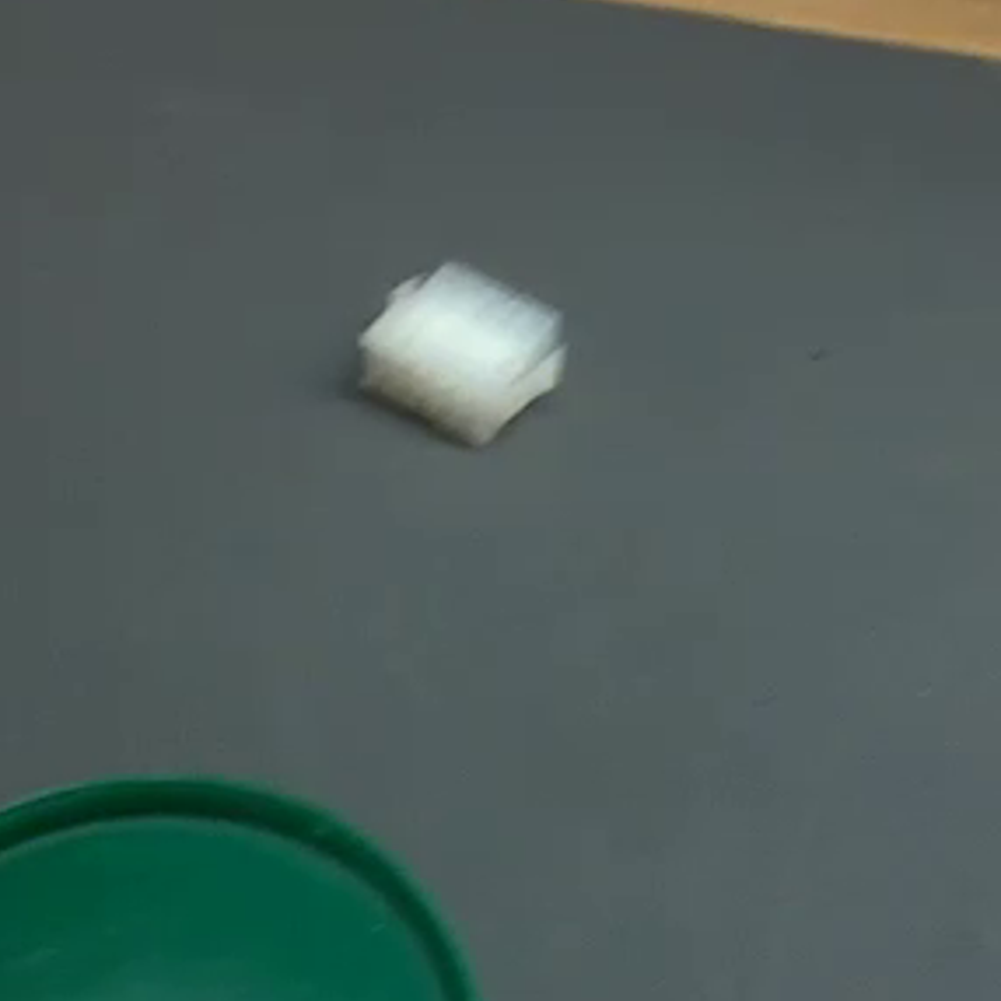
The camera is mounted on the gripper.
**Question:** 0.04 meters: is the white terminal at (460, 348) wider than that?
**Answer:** No

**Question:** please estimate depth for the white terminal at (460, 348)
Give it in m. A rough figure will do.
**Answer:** ~0.35 meters

